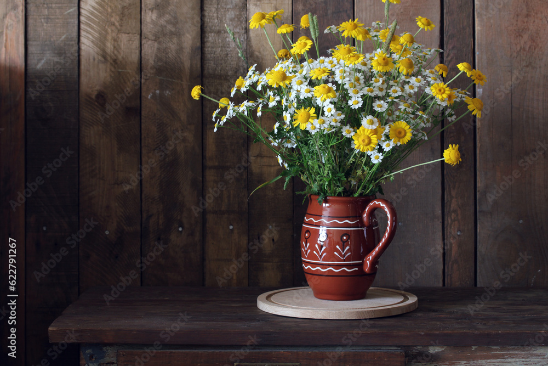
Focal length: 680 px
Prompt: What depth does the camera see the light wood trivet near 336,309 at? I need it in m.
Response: 0.996

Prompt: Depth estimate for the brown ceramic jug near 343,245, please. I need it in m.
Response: 1.021

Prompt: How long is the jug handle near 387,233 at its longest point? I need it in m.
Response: 0.109

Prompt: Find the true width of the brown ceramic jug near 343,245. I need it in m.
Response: 0.124

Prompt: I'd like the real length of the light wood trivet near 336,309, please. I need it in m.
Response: 0.241

